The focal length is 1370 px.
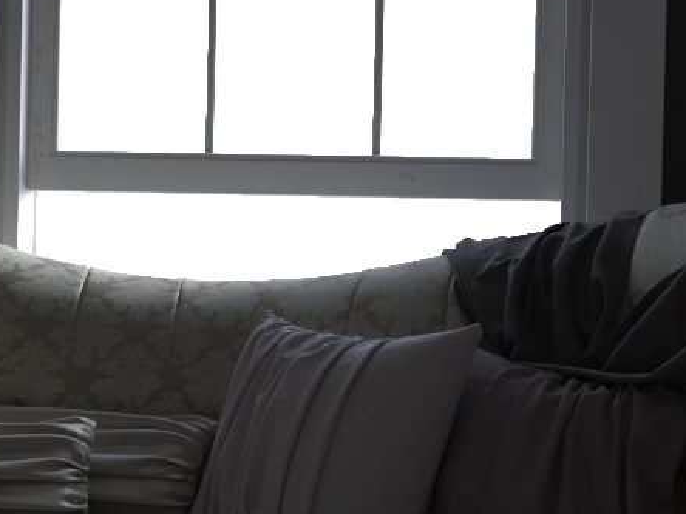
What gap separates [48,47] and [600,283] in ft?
5.56

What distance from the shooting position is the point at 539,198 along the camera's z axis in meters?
3.37

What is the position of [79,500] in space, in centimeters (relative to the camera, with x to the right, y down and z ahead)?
(-47, 44, 250)

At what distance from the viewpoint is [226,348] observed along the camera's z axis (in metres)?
2.85

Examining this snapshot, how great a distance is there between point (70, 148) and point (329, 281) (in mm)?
991

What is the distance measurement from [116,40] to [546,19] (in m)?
1.10

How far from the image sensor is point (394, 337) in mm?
2768

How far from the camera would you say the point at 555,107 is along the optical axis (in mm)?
3375

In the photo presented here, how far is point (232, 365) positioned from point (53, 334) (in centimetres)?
39

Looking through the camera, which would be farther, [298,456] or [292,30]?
[292,30]

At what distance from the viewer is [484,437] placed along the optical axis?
2.40m

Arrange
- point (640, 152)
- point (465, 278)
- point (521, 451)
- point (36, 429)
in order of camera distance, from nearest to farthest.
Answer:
point (521, 451) < point (36, 429) < point (465, 278) < point (640, 152)

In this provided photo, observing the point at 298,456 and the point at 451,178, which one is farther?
the point at 451,178

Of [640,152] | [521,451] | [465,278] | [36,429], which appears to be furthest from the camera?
[640,152]

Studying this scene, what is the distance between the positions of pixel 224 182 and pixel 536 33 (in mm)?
866

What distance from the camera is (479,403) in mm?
2441

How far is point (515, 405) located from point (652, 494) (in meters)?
0.29

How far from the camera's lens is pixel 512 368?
8.14 ft

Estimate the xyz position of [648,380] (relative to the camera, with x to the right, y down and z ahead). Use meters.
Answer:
(0.52, 0.21, 2.29)

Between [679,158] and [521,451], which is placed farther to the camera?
[679,158]

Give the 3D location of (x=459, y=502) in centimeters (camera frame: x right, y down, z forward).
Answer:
(20, 43, 236)

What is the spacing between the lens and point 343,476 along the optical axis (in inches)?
92.9

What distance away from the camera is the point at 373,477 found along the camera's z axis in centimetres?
236
